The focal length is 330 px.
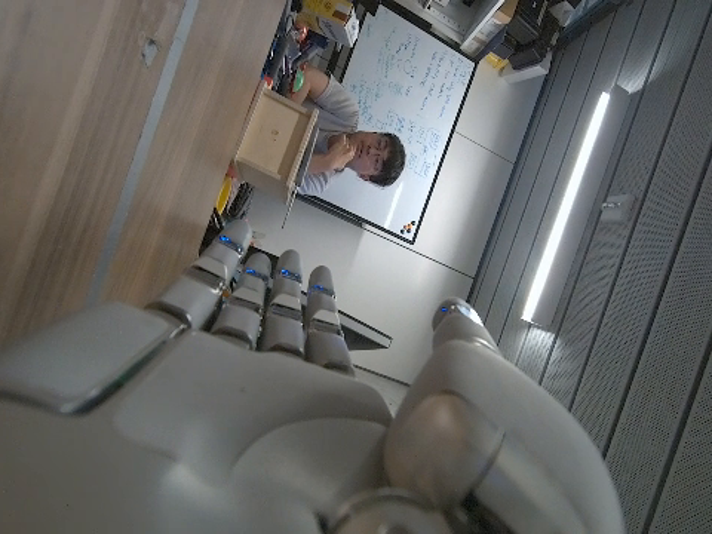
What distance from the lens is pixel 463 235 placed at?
2.511 metres

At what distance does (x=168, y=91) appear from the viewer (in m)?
0.259

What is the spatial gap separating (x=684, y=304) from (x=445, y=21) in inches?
76.19

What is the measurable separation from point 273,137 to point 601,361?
1.650m

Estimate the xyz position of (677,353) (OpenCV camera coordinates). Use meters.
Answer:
(1.195, 0.300, 1.232)

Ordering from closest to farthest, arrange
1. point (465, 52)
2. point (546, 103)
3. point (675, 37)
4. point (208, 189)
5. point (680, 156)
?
point (208, 189) < point (680, 156) < point (675, 37) < point (465, 52) < point (546, 103)

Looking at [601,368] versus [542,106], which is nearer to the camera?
[601,368]

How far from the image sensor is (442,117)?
7.073ft

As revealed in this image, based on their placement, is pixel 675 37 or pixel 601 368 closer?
pixel 601 368

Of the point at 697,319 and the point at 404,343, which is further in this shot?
the point at 404,343

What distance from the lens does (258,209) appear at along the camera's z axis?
214.6 centimetres

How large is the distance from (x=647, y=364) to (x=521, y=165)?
62.55 inches

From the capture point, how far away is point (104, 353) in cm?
6.1

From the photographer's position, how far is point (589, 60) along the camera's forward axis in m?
2.191

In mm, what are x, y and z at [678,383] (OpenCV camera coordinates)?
(1166, 391, 1195)

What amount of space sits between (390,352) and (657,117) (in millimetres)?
1931

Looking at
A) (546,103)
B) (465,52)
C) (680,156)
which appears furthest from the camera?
(546,103)

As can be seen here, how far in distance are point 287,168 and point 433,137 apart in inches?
70.19

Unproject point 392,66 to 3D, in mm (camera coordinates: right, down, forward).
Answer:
(221, -1144, 2058)

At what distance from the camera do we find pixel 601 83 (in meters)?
2.031

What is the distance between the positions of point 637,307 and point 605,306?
5.18 inches

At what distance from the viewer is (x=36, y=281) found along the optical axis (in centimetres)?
18.5

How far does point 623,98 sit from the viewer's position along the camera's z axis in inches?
70.26
